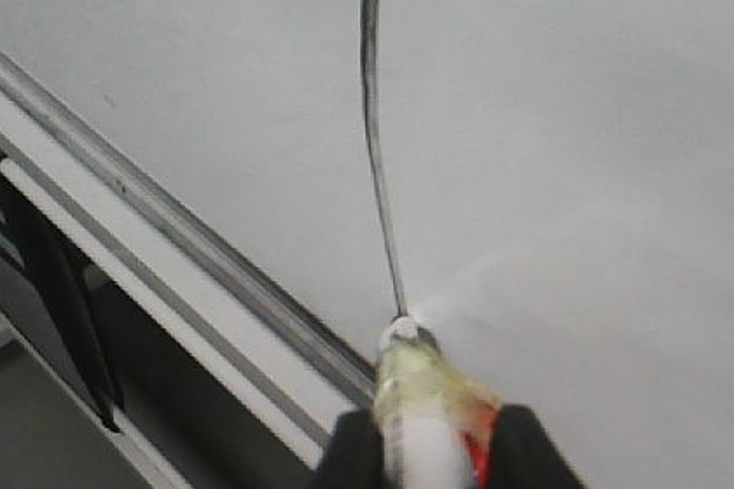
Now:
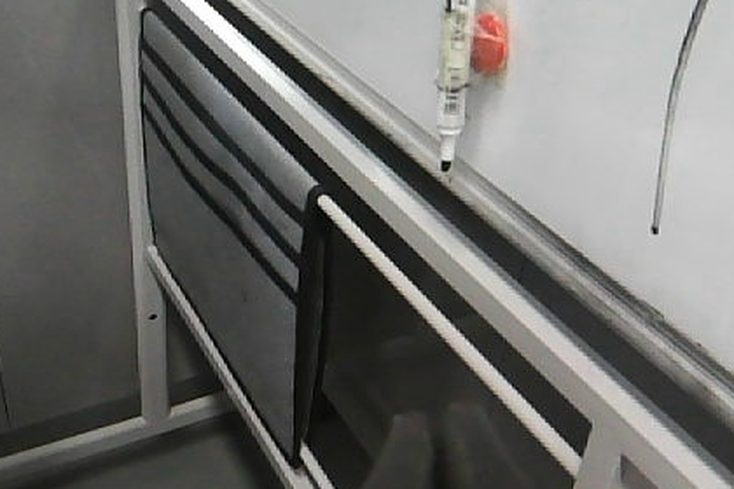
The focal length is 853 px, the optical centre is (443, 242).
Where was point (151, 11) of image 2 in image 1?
out of view
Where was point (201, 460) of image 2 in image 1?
[48, 365]
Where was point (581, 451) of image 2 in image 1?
out of view
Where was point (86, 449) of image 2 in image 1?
out of view
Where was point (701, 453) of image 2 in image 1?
out of view
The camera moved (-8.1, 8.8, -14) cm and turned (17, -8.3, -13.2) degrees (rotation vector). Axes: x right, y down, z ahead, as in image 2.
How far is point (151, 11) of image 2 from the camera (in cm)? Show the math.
In image 1: out of view, so can't triangulate
Depth by eye ≈ 90.7 cm
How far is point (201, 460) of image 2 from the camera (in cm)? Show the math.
In image 1: (48, 365)
Lens distortion: small
Corrected for the turn = (48, 365) rotated by (-17, 8.3, 13.2) degrees = (120, 540)
Shift in x = 120 − 201 = -81 px
Pixels from centre = 120 − 443 = -323 px
Depth = (focal length × move right − pixels from centre × move ahead) / shift = (853 × (-8.1) − (-323) × (-14)) / (-81) = (-6909.3 − 4522) / (-81) = -11431.3 / (-81) = 141.1 cm
